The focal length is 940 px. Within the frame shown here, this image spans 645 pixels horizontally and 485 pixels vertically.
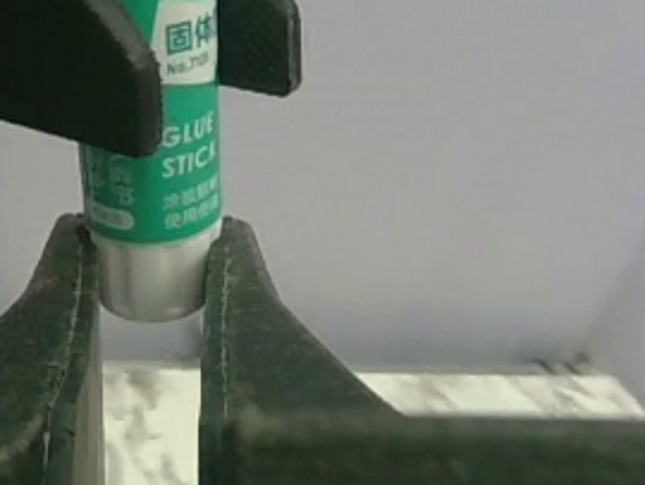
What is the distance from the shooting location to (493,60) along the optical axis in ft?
2.360

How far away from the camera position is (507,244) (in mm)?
857

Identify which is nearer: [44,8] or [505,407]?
[44,8]

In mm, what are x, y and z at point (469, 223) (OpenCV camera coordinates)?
(123, -18, 820)

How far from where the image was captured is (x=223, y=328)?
3.87 inches

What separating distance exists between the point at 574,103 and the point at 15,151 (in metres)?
0.445

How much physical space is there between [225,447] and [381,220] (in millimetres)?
741

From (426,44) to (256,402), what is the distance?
63.1 centimetres

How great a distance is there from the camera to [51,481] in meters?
0.065

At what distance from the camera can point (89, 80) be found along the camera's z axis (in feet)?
0.344

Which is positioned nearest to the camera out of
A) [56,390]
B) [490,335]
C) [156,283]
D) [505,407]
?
[56,390]

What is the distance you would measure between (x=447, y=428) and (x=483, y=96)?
28.50 inches

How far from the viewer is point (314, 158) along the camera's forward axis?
712 mm

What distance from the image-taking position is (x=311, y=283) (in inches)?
31.24

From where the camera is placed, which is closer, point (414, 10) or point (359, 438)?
point (359, 438)

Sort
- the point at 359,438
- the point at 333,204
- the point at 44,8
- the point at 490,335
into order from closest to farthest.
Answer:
1. the point at 359,438
2. the point at 44,8
3. the point at 333,204
4. the point at 490,335

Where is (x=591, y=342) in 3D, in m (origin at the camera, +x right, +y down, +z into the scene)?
(0.264, 0.096, 0.987)

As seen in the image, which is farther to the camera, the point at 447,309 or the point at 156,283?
the point at 447,309

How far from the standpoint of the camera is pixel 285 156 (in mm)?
700

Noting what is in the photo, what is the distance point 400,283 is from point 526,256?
126mm

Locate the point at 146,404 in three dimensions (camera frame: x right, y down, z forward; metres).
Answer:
(-0.127, 0.115, 0.681)

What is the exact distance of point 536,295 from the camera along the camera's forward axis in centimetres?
91.5

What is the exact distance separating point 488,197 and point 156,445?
0.346 metres
